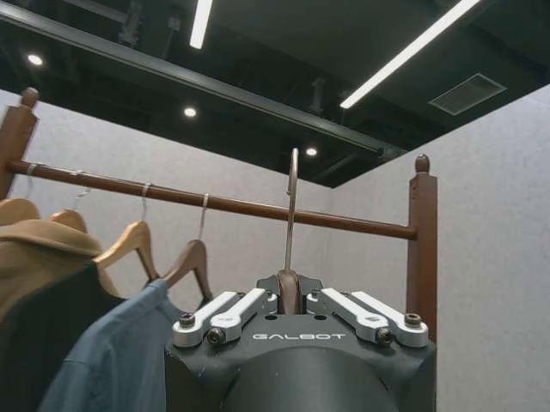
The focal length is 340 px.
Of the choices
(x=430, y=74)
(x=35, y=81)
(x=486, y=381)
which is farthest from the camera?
(x=35, y=81)

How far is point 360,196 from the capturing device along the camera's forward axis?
2.213 meters

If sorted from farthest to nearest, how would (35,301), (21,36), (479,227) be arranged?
1. (21,36)
2. (479,227)
3. (35,301)

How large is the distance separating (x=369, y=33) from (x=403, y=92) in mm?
934

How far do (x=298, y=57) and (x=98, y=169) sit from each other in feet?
7.746

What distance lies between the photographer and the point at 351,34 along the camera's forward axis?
308.5 centimetres

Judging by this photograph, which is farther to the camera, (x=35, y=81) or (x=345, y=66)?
(x=35, y=81)

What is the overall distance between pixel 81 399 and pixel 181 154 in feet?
6.857

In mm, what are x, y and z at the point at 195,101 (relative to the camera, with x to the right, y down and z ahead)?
(-1147, -1615, 5084)

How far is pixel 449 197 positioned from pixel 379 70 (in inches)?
80.71

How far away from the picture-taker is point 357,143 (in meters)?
4.417

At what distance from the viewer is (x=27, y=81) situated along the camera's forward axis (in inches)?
187.47

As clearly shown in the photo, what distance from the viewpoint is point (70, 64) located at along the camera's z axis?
14.693 feet

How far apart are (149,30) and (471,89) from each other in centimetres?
366.9

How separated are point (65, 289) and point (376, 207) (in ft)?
6.118

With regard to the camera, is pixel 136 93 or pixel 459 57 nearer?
pixel 459 57

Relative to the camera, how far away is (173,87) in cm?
482.1

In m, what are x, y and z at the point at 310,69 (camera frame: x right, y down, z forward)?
(0.482, -1.711, 4.121)

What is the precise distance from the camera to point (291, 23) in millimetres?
3083

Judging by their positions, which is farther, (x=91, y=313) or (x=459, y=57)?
(x=459, y=57)

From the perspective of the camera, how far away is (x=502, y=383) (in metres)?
1.141

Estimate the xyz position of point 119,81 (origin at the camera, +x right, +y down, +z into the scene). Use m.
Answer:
(-2.387, -1.994, 5.270)

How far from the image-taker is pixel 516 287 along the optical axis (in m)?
1.174
